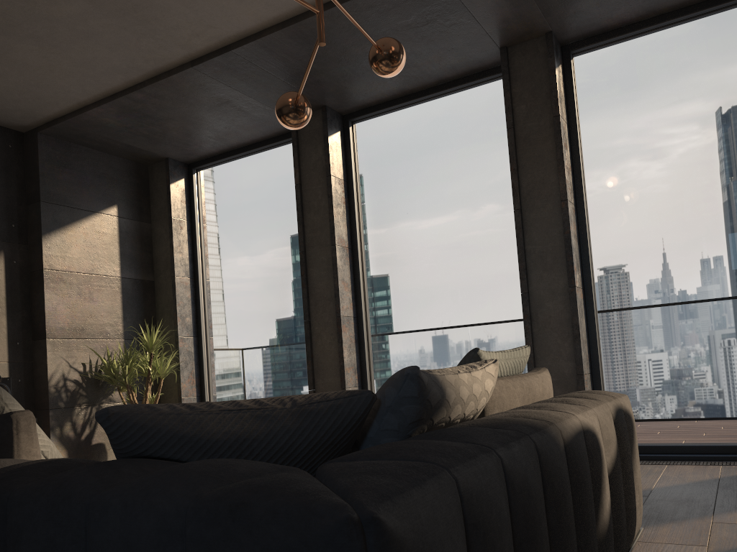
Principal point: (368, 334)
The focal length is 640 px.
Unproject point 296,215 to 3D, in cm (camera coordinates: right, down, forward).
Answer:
(-67, -110, 591)

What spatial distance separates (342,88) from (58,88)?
85.7 inches

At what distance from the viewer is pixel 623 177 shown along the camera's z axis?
14.6 feet

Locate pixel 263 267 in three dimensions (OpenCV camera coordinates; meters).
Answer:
(-1.01, -0.65, 6.11)

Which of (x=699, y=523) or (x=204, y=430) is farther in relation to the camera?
(x=699, y=523)

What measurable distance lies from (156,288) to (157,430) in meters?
5.64

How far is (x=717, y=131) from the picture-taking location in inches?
164

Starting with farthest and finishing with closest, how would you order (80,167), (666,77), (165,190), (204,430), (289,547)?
(165,190), (80,167), (666,77), (204,430), (289,547)

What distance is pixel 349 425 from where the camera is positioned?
1257 mm

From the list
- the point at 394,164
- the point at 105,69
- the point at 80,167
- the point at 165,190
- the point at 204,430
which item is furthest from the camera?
the point at 165,190

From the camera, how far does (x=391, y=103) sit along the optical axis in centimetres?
537

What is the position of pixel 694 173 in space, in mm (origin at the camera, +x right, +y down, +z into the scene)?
(2174, -1071, 4234)

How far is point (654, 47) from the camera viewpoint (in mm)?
4373

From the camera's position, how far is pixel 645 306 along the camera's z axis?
4378 mm

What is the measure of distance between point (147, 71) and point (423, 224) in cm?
239

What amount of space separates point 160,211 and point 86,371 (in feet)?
5.89

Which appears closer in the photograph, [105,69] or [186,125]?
[105,69]

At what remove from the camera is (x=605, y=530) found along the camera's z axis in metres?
1.68

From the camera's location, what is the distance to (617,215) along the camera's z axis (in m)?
4.48

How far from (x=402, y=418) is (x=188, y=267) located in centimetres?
557

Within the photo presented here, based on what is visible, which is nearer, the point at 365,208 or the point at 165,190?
the point at 365,208

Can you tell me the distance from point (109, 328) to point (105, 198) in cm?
125

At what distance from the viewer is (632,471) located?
6.90 ft
